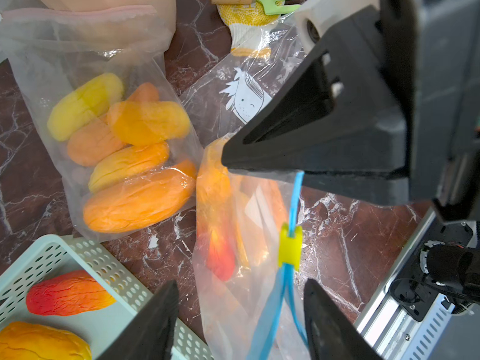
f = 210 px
To sit at the horizontal centre of the frame, the mint-green basket seen at x=55, y=255 should move right.
The gripper backs away from the mango seen at x=90, y=100 by moving to the right.
Toward the mango seen at x=90, y=100, the mint-green basket seen at x=55, y=255 must move in the image in this vertical direction: up.
